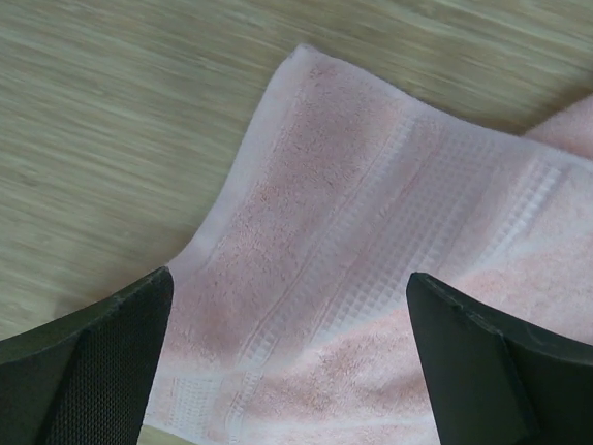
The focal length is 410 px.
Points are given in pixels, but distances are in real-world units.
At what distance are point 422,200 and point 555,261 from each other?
0.075 m

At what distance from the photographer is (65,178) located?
224 mm

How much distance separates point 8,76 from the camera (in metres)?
0.208

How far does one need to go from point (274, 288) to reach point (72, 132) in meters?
0.135

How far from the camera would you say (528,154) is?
181 millimetres

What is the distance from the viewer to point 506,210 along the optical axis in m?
0.181

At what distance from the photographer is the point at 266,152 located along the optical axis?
203 mm

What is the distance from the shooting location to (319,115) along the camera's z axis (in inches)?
7.60

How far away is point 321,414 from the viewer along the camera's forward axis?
10.15 inches

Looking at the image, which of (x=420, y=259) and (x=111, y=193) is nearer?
(x=420, y=259)

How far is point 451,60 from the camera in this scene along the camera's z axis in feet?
0.582

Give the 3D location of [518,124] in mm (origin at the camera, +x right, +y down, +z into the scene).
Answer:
(101, -45, 182)

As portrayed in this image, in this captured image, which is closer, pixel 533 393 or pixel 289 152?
pixel 533 393

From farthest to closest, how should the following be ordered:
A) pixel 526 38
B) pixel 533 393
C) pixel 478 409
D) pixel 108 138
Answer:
1. pixel 108 138
2. pixel 526 38
3. pixel 478 409
4. pixel 533 393

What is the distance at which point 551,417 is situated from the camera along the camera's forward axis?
0.067m

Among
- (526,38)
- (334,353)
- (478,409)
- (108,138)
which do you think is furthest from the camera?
(334,353)

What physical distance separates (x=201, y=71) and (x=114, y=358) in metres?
0.141

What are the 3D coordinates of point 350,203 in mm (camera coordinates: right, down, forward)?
(27, -9, 205)

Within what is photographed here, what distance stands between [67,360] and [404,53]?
171 millimetres

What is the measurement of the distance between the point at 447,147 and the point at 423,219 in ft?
0.118

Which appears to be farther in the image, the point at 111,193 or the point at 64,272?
the point at 64,272

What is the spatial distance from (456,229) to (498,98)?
0.202 feet

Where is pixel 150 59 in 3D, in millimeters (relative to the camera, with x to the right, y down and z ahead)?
(-70, -78, 196)
